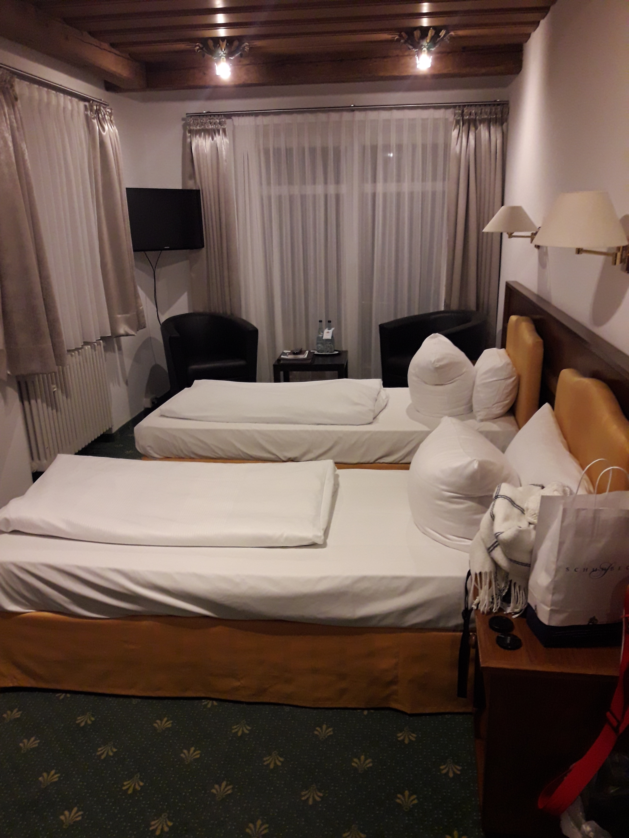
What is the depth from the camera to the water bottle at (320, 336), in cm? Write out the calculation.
Opposite edges: (320, 319), (320, 353)
Actual size across the line of sight ≈ 28.1 cm
Size in the image = 353 - 319 = 34 px
Focal length ≈ 680 px
Depth = focal length * actual size / size in the image = 680 * 28.1 / 34 = 562.0 cm
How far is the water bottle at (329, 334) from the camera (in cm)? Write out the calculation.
Opposite edges: (328, 319), (329, 353)
Actual size across the line of sight ≈ 27.5 cm
Size in the image = sqrt((329 - 328)^2 + (353 - 319)^2) = 34 px
Depth = focal length * actual size / size in the image = 680 * 27.5 / 34 = 550.0 cm
